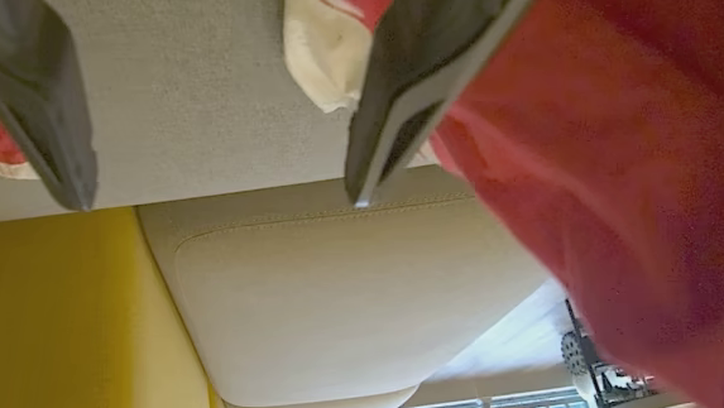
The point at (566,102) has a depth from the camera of 8.0 inches.
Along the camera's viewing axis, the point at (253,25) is 12.2 inches out.
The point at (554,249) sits 8.9 inches from the camera.
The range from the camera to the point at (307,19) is 11.6 inches.
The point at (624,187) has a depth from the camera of 8.0 inches.
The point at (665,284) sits 7.9 inches from the camera.
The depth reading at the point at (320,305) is 30.4 inches.
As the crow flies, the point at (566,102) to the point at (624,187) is 1.2 inches.
